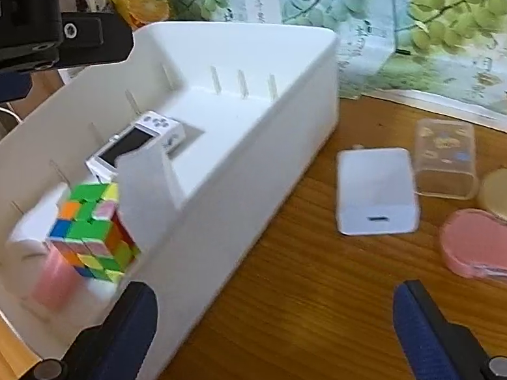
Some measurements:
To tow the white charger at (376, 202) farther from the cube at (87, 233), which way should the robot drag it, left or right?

right

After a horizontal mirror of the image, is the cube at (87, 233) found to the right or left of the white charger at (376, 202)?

right

